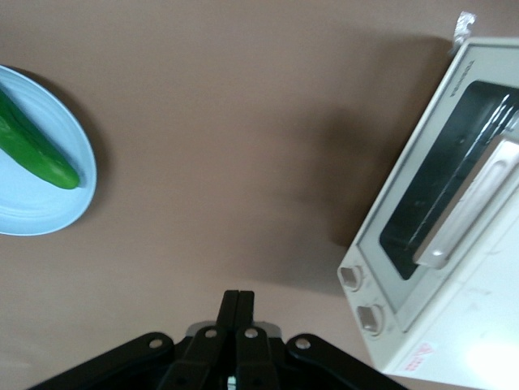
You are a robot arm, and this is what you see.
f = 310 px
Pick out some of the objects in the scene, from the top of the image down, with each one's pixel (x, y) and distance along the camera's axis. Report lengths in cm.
- green cucumber: [19, 138]; 35.4 cm
- light blue plate: [30, 205]; 42.9 cm
- white toaster oven: [429, 279]; 31.6 cm

